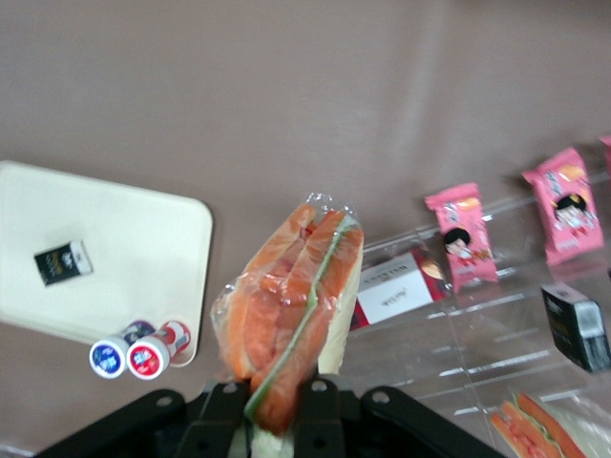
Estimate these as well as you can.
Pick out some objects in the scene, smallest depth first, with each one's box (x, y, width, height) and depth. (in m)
1. black box: [541, 282, 70, 90], 0.344 m
2. pink snack packet: [522, 148, 82, 117], 0.399 m
3. pink snack packet: [425, 183, 72, 110], 0.421 m
4. clear plastic organizer: [340, 169, 271, 287], 0.506 m
5. small black packet: [34, 240, 59, 45], 0.557 m
6. white tray: [0, 161, 213, 205], 0.565 m

